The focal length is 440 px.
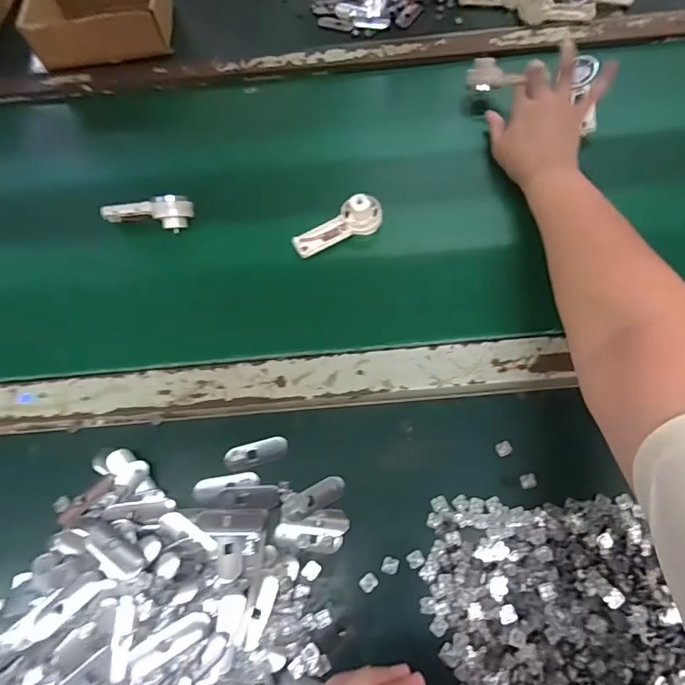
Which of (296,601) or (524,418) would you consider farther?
(524,418)

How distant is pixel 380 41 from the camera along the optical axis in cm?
58.6

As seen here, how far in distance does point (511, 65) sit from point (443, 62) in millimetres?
84

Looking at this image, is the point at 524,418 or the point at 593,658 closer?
the point at 593,658

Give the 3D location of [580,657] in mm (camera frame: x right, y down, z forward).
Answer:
(154, 204, 276)

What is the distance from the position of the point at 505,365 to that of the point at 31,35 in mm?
661

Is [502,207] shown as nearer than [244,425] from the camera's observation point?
No

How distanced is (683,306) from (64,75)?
0.737 meters

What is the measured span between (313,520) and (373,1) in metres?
0.659

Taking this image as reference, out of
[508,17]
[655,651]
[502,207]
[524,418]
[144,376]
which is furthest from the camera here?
[508,17]

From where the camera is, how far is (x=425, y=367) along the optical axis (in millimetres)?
383

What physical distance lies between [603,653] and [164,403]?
0.370m

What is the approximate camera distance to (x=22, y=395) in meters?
0.396

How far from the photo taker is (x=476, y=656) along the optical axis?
29.0 centimetres

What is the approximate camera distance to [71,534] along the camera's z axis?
0.330 meters

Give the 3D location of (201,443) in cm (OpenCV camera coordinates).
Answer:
(-11.6, 8.4, 37.1)

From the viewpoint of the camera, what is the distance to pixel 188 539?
0.333 m

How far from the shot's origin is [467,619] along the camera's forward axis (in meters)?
0.300

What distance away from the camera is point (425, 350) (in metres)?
0.390

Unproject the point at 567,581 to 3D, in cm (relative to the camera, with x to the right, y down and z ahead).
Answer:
(15.6, 16.7, 29.8)

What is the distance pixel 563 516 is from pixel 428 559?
0.106 metres

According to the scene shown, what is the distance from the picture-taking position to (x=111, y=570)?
0.315 meters

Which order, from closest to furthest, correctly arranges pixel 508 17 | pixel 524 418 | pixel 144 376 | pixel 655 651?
pixel 655 651
pixel 524 418
pixel 144 376
pixel 508 17
